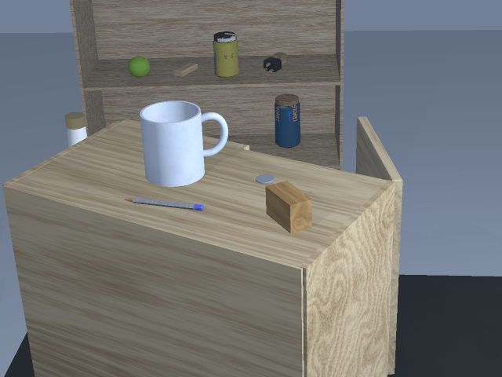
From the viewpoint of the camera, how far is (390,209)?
1.176 meters

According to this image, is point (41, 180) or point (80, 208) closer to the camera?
point (80, 208)

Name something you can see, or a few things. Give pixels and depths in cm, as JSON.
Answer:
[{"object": "pencil", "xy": [165, 203], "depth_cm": 112.7}]

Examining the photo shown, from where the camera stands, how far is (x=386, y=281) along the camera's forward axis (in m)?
1.220

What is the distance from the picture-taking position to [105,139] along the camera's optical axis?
132.2cm

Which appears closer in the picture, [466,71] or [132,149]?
[132,149]

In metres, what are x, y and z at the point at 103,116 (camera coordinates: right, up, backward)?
(-0.470, 0.229, -2.986)

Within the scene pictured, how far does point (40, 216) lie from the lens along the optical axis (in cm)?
118.2

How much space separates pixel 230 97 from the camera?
2957mm

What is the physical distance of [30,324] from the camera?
1288 mm

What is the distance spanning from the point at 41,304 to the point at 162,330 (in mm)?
204

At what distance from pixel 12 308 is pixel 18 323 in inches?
4.02

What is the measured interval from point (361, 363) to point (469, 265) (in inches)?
85.06

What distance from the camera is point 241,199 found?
1.143 m

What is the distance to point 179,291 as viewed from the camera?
1104 millimetres

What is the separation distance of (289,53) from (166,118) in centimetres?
171.8

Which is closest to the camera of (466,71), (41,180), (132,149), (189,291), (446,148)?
(189,291)

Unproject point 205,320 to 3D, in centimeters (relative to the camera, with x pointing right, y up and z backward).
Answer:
(-5.3, -15.6, -110.0)
